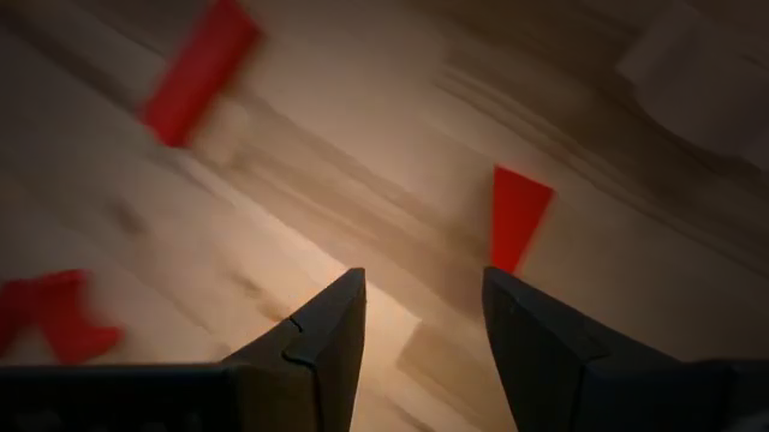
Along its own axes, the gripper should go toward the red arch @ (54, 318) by 0.24 m to the left and 0.10 m down.
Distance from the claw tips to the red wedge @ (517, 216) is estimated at 0.09 m.
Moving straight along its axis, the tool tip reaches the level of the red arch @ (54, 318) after 0.13 m.
